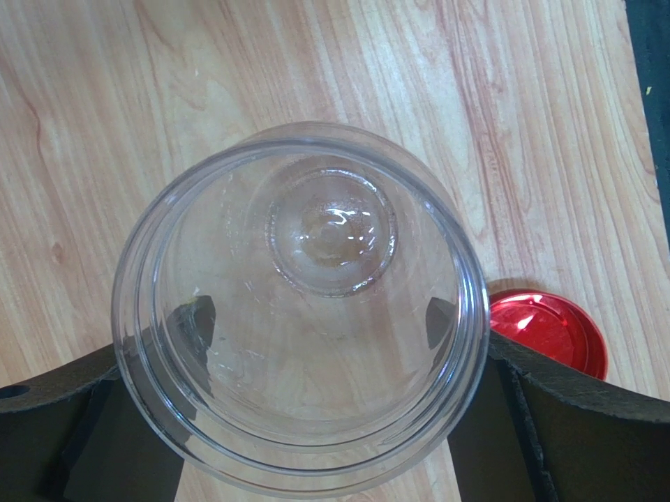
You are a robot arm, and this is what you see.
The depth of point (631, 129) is 19 cm.
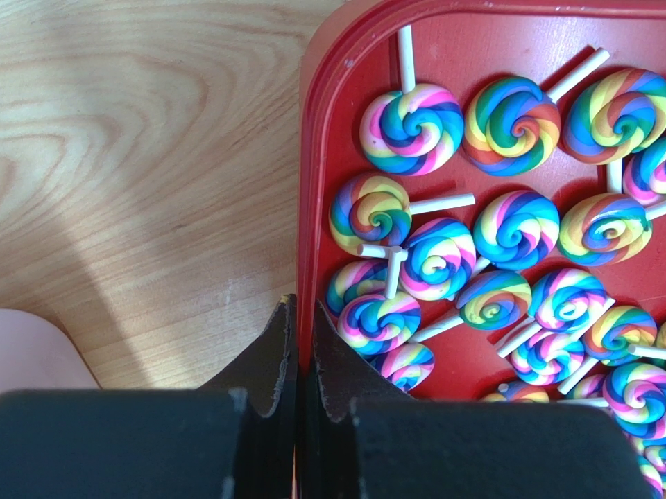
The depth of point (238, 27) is 14 cm.
